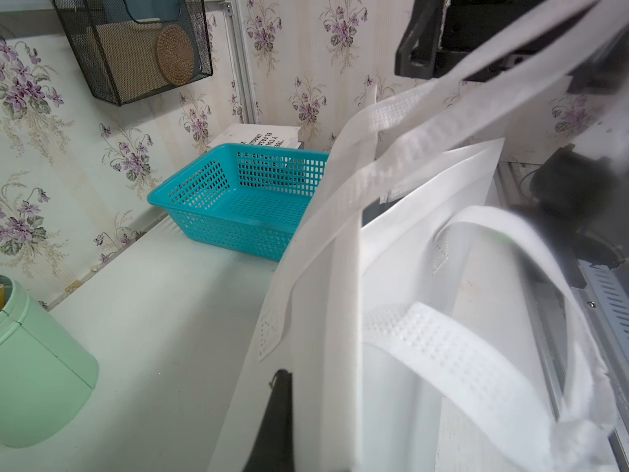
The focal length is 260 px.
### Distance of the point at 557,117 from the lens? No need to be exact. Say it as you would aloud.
Twenty-six inches.

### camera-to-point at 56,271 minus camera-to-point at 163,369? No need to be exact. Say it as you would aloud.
Four inches.

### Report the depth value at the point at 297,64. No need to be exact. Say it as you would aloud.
Thirty inches.

